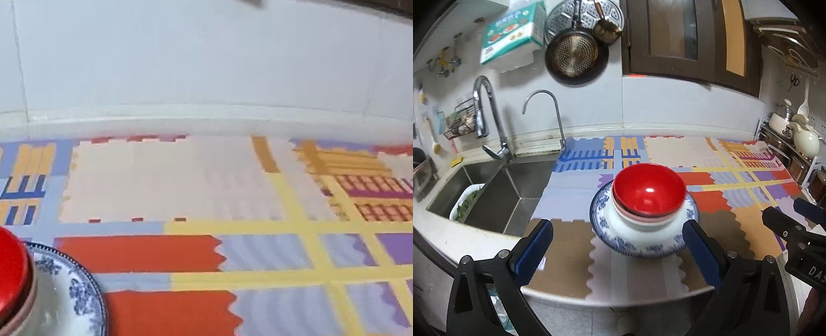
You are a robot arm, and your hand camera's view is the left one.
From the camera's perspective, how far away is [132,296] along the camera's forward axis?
1.151 feet

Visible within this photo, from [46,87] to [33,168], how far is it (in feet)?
0.44

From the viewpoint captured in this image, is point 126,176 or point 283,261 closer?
point 283,261

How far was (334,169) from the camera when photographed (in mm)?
618

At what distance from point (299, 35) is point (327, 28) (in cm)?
5.2

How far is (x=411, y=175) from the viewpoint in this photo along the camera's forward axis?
648 mm

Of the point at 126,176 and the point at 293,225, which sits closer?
the point at 293,225

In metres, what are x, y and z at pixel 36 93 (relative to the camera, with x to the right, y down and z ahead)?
(-0.258, -0.125, 0.578)

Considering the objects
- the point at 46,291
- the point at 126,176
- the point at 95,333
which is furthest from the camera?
the point at 126,176

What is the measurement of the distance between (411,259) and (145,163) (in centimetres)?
38.4

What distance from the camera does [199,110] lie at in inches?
25.37

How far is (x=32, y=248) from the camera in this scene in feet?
1.16

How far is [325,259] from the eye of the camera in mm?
429

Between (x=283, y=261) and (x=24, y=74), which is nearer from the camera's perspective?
(x=283, y=261)

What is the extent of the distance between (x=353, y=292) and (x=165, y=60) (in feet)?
1.37

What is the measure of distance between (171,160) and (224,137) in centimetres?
11.2

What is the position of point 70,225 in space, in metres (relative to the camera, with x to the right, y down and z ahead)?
(-0.155, 0.065, 0.434)

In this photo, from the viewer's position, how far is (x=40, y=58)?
55.3 centimetres

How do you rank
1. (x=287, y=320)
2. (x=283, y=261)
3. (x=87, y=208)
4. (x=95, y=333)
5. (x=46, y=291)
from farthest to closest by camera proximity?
1. (x=87, y=208)
2. (x=283, y=261)
3. (x=287, y=320)
4. (x=46, y=291)
5. (x=95, y=333)

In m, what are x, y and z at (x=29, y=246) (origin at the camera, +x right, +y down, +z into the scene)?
(-0.172, 0.074, 0.356)

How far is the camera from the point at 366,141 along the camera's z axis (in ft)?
2.33

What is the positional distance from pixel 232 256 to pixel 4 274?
23.5 cm

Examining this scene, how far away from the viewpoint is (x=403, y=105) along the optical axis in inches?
27.98
